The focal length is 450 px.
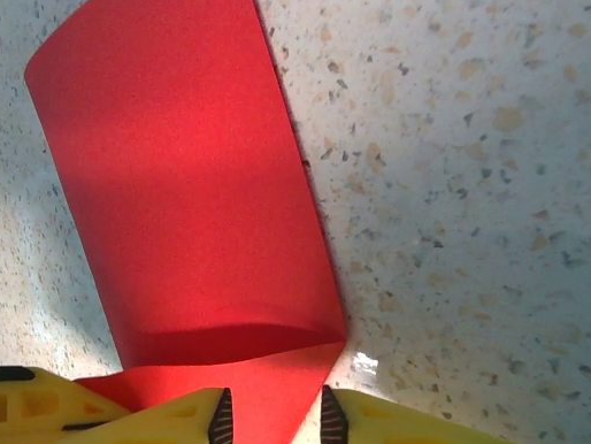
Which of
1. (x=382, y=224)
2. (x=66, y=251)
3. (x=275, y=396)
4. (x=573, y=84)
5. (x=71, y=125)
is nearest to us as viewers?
(x=573, y=84)

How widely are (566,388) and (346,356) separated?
0.140ft

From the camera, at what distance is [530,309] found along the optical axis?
77 mm

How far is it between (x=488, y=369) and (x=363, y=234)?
0.113ft

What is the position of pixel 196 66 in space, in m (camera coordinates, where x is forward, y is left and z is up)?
(0.113, 0.025, 0.039)

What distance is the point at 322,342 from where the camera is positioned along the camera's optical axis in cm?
10.4

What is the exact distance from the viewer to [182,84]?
117mm

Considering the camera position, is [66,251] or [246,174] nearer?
[246,174]

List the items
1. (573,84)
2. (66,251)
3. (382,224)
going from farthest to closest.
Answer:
(66,251) > (382,224) > (573,84)

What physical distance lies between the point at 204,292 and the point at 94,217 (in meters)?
0.059

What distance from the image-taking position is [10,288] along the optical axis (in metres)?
0.228

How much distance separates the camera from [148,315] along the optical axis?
0.473 feet

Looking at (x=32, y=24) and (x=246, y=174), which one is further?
(x=32, y=24)

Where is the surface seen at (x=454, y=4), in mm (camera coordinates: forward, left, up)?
(76, -26, 35)

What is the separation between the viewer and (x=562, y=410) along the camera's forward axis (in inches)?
3.02

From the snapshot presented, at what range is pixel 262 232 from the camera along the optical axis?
0.360ft

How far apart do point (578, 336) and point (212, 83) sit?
0.302 ft

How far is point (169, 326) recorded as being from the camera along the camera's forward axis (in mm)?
138

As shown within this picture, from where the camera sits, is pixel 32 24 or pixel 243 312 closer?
pixel 243 312

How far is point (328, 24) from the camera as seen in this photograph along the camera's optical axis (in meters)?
0.090

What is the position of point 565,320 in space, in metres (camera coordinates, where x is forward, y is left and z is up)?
(0.074, -0.044, -0.016)

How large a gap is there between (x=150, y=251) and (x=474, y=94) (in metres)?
0.102
